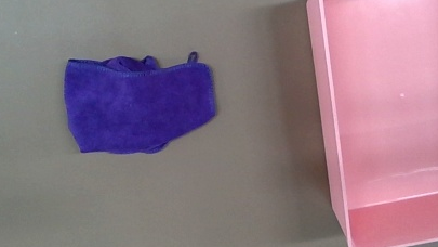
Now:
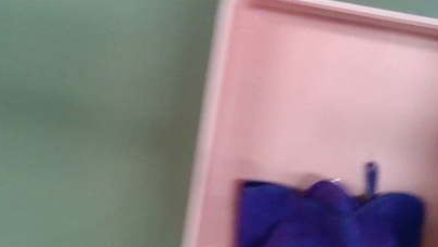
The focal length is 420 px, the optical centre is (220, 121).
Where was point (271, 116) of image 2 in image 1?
[345, 67]
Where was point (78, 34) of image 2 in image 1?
[198, 59]
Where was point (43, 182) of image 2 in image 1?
[199, 176]
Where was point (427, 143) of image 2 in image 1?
out of view
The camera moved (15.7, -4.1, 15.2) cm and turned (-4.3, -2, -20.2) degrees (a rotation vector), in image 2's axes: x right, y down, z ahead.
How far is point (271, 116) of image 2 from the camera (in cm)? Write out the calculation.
Match in image 1: (345, 67)
Lens distortion: small
Without the rotation = (345, 67) rotated by (4.3, 2, 20.2) degrees = (379, 85)
Disparity in x = 379 − 271 = 108 px
Pixels from centre = 379 − 220 = 159 px
Depth = (focal length × move right − pixels from centre × move ahead) ÷ disparity = (420 × 15.7 − 159 × 15.2) ÷ 108 = (6594 − 2416.8) ÷ 108 = 4177.2 ÷ 108 = 38.7 cm
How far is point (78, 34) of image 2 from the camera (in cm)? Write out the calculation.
Match in image 1: (198, 59)
Lens distortion: small
Without the rotation = (198, 59) rotated by (4.3, 2, 20.2) degrees = (241, 26)
Disparity in x = 241 − 78 = 163 px
Pixels from centre = 241 − 220 = 21 px
Depth = (focal length × move right − pixels from centre × move ahead) ÷ disparity = (420 × 15.7 − 21 × 15.2) ÷ 163 = (6594 − 319.2) ÷ 163 = 6274.8 ÷ 163 = 38.5 cm
